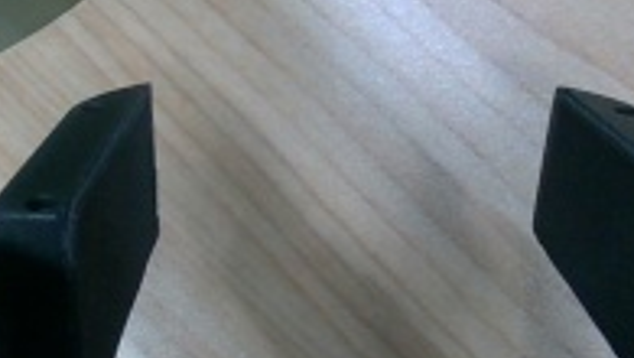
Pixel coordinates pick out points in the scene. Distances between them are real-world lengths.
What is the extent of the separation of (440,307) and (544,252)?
0.020 m

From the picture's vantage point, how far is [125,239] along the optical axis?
0.086m

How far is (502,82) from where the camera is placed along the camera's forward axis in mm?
132

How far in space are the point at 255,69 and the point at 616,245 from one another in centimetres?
7.4

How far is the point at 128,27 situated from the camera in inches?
5.45

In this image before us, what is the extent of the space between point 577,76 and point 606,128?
5.0cm

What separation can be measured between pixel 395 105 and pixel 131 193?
6.0 cm

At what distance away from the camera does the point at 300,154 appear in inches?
5.13

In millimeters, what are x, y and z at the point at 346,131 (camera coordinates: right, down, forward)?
(5, -9, 131)

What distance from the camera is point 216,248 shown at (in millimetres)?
127

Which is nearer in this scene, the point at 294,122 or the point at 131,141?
the point at 131,141

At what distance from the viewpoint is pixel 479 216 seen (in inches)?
4.96

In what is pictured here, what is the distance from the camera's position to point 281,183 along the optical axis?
12.9 cm

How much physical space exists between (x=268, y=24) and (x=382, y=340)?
0.062 metres

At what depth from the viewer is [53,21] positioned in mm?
140

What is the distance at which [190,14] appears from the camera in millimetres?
139

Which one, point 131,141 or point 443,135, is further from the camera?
point 443,135

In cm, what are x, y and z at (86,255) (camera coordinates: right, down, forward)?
(-2.3, 0.8, 7.1)

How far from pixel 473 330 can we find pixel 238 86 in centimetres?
6.0

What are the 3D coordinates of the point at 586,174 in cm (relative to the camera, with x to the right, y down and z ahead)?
(3.3, -0.1, 8.9)

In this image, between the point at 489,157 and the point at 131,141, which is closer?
the point at 131,141
